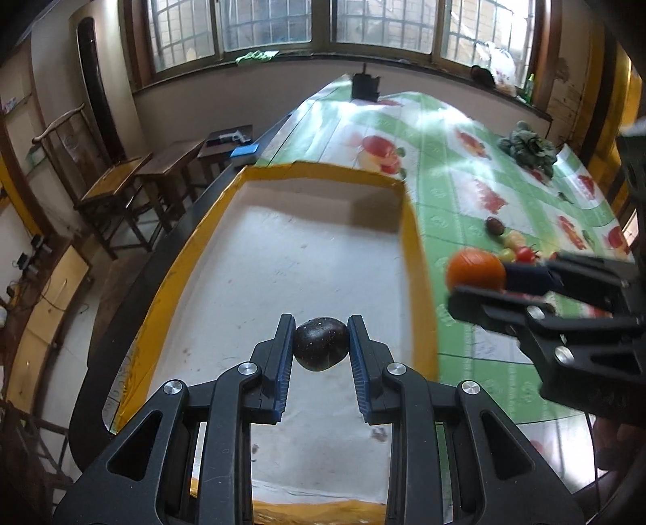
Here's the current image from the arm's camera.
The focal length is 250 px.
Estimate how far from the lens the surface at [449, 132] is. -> The camera depth at the surface at [449, 132] is 416mm.
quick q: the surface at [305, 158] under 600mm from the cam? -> Yes
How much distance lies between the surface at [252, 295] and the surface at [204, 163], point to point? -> The surface at [204, 163] lies at a distance from the surface at [252, 295] of about 1080mm.
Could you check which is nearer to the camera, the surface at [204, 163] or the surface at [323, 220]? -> Checking the surface at [204, 163] against the surface at [323, 220], the one with less depth is the surface at [323, 220].
